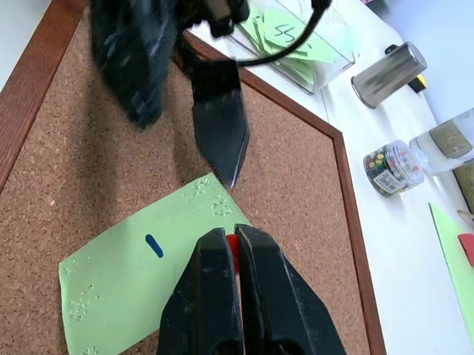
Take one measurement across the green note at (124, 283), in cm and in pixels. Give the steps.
Actual size ≈ 8.4 cm
Endpoints: (63, 325), (238, 208)
Size in pixels = √((238 - 63)² + (325 - 208)²) = 211 px
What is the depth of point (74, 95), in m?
0.18
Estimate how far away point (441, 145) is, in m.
0.48
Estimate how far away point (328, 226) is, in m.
0.28
